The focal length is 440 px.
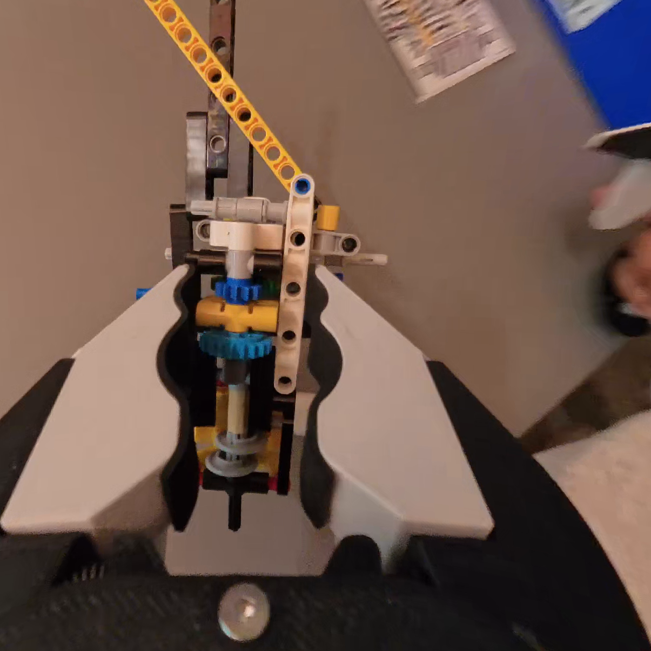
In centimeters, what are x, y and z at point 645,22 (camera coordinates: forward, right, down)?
(34.7, 21.8, -21.5)

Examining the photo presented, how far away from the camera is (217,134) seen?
0.145 meters

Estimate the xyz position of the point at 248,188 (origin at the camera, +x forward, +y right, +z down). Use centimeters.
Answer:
(15.0, -2.9, -4.9)

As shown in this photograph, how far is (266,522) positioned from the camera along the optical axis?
0.236m

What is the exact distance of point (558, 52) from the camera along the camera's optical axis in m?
0.394

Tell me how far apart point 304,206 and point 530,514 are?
0.316 feet

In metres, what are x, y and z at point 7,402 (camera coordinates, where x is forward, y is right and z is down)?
(0.183, -0.152, 0.037)

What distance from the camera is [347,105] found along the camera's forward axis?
29.4 centimetres

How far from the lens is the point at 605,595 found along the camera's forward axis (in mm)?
64

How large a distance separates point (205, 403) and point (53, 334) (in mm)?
113

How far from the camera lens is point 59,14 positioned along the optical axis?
21.3cm

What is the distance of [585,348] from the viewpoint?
1.194 feet

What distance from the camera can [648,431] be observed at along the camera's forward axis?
0.995 ft

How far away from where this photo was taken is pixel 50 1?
21.1 cm
